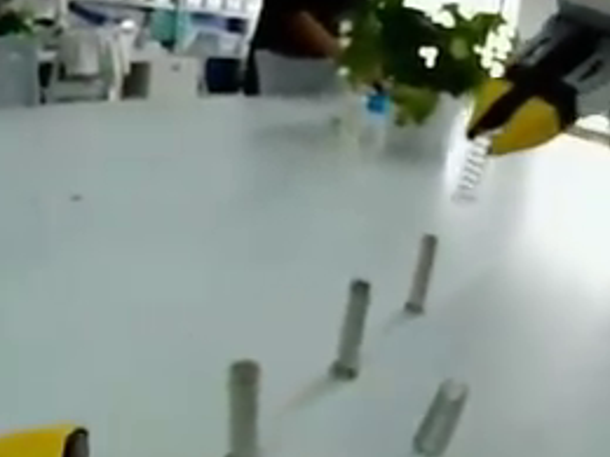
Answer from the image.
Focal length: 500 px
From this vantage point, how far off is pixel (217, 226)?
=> Approximately 0.475 metres
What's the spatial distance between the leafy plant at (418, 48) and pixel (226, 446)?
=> Approximately 0.812 metres
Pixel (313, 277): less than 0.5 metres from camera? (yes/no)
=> Yes
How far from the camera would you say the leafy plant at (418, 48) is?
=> Approximately 0.859 metres
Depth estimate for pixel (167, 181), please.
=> Approximately 0.585 metres
